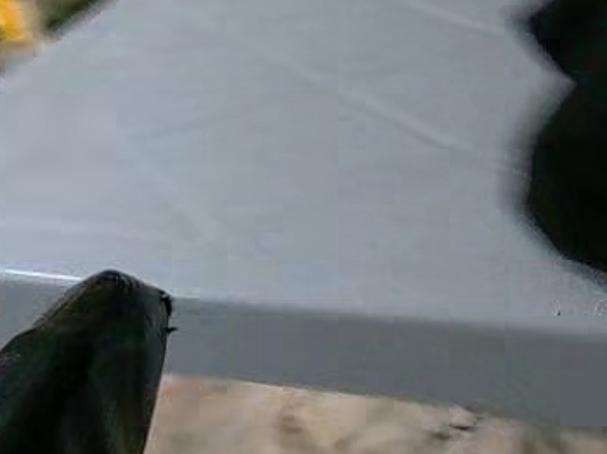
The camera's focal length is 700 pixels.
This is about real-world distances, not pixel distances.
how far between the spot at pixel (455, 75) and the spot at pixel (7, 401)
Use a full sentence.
The real-world distance between the spot at pixel (455, 75) and the spot at pixel (7, 401) is approximately 28.0 centimetres.

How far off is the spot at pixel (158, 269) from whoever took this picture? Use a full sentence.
The z-distance from the camera to the spot at pixel (158, 269) is 22.5 centimetres.

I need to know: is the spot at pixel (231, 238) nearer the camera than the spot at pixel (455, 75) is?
Yes

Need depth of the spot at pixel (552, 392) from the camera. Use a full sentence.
The z-distance from the camera to the spot at pixel (552, 392) is 18.7 centimetres.

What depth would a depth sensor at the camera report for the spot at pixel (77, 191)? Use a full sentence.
The z-distance from the camera to the spot at pixel (77, 191) is 27.4 centimetres.

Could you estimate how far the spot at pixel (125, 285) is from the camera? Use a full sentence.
Relative to the camera, the spot at pixel (125, 285) sits at a depth of 9.2 centimetres.

